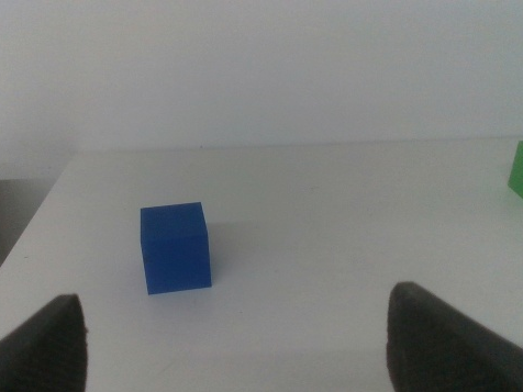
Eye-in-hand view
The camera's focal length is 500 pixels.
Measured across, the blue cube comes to 0.05 m.
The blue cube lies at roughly 0.36 m from the camera.
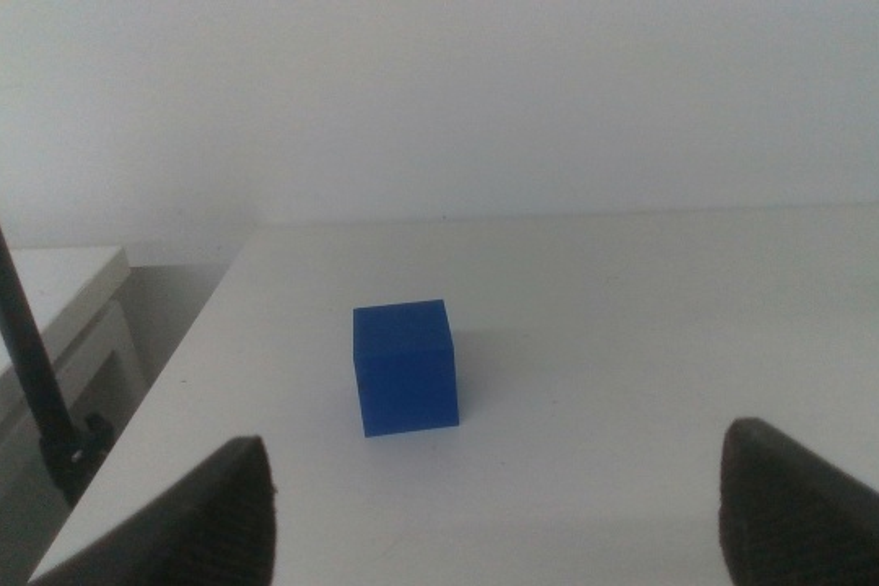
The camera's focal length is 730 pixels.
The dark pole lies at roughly 0.43 m from the camera.
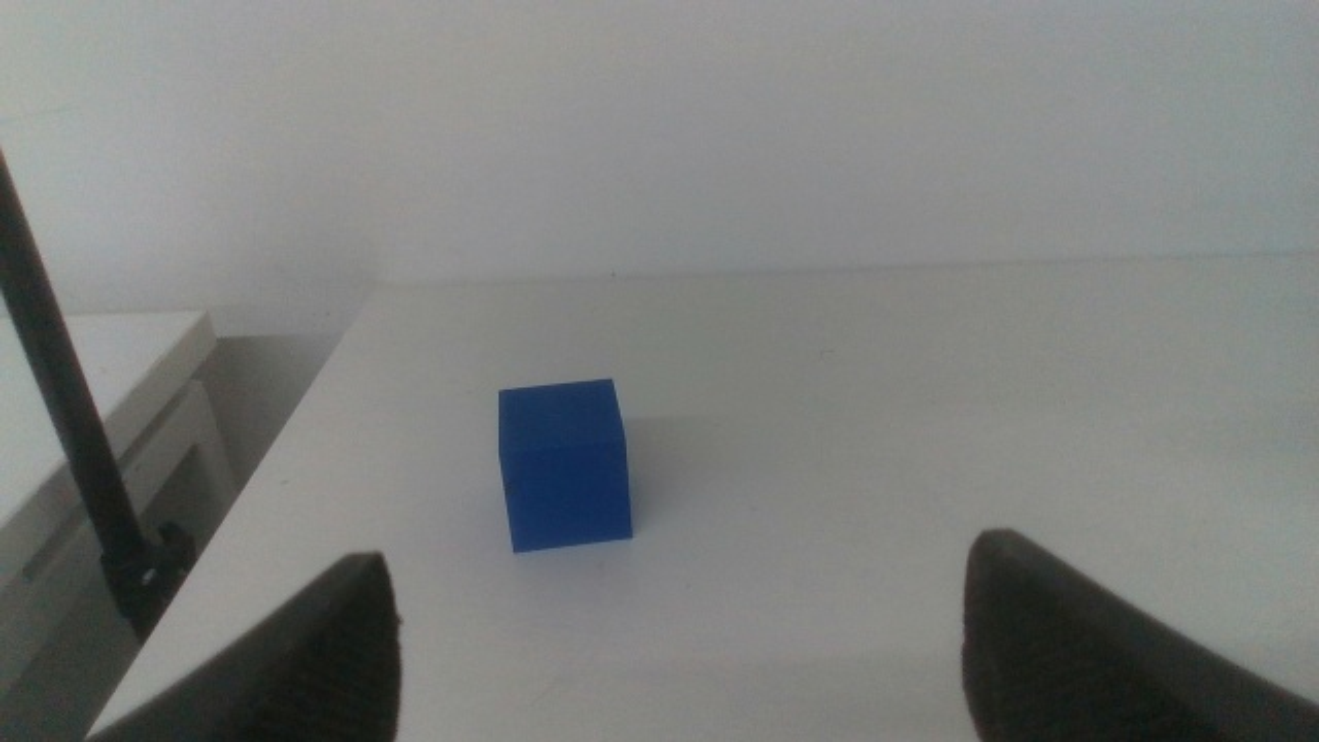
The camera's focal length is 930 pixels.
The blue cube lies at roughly 0.36 m from the camera.
